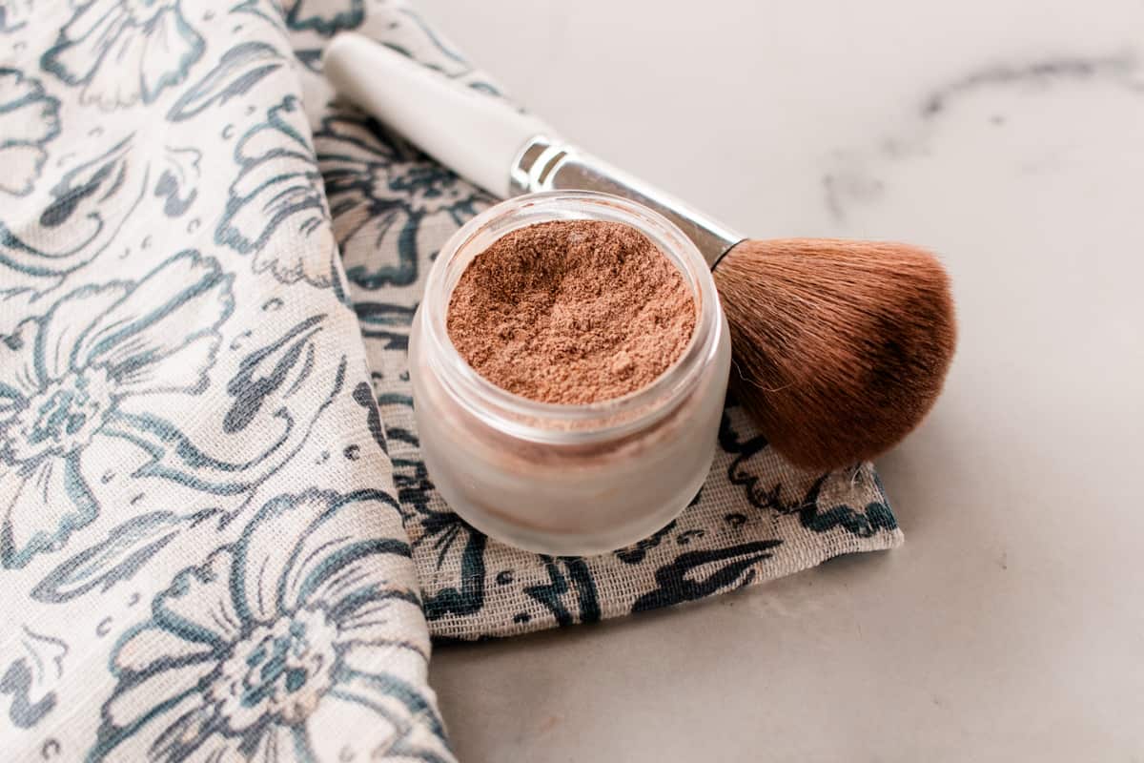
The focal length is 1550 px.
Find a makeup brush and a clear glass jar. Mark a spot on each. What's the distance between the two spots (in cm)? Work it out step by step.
Makeup brush: at (777, 294), depth ≈ 31.0 cm
Clear glass jar: at (554, 442), depth ≈ 27.9 cm
Difference across the image ≈ 5.2 cm
Depth difference = 31.0 - 27.9 = 3.1 cm
Total distance = sqrt(difference across the image^2 + depth difference^2) = sqrt(5.2^2 + 3.1^2) = 6.1 cm
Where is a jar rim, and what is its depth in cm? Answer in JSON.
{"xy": [556, 413], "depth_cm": 27.8}
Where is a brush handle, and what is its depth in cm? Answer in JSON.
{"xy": [492, 136], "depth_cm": 35.6}
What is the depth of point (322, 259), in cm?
32.9
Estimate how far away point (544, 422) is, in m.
0.280
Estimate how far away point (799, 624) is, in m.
0.310
